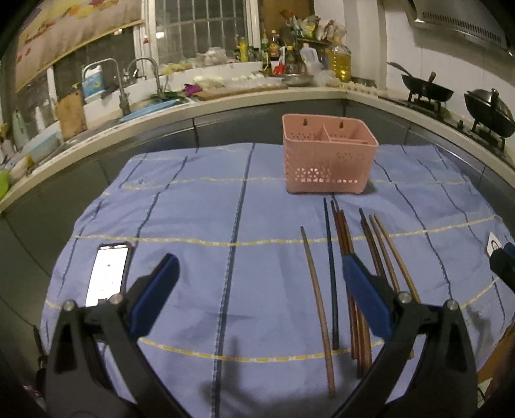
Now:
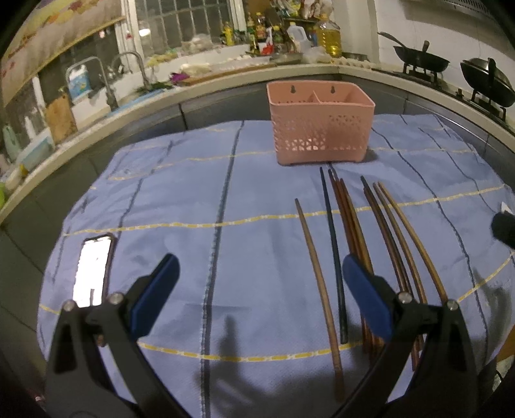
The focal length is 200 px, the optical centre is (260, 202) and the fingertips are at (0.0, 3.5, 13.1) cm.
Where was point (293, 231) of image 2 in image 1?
[297, 254]
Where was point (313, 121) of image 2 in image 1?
[321, 157]
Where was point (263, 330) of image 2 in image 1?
[269, 336]
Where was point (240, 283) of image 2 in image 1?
[251, 296]
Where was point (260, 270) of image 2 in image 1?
[269, 286]
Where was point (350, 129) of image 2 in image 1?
[353, 165]
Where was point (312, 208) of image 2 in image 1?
[314, 235]
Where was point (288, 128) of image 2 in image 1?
[299, 162]
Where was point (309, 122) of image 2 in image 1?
[318, 158]
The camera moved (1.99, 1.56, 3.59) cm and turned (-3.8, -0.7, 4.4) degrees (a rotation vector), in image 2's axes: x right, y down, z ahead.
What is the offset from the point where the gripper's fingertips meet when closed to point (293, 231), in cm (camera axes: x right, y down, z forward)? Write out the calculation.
In image 1: (297, 254)
Lens distortion: small
Without the rotation = (297, 254) rotated by (3.8, 0.7, -4.4) degrees = (302, 237)
Parallax in x = 302 - 293 = 9 px, too small to triangulate
Depth ≈ 22.2 cm
Right of the camera = (x - centre x) · depth / focal length = (293 - 260) · 22.2 / 200 = 3.7 cm
Down from the camera = (y - centre y) · depth / focal length = (231 - 202) · 22.2 / 200 = 3.2 cm
Offset = (right, down, depth) - fingertips = (3.7, 3.2, 22.2) - (0.0, 3.5, 13.1) = (3.7, -0.3, 9.1) cm
Would closing now pinch that exact spot? no
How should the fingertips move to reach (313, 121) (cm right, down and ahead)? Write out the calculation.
In image 1: (321, 157)
Lens distortion: too large to triangulate
Depth ≈ 26.2 cm
Right of the camera ≈ 7.6 cm
Down from the camera ≈ -11.6 cm
Offset = (right, down, depth) - fingertips = (7.6, -11.6, 26.2) - (0.0, 3.5, 13.1) = (7.6, -15.1, 13.1) cm
Would closing now pinch that exact spot? no
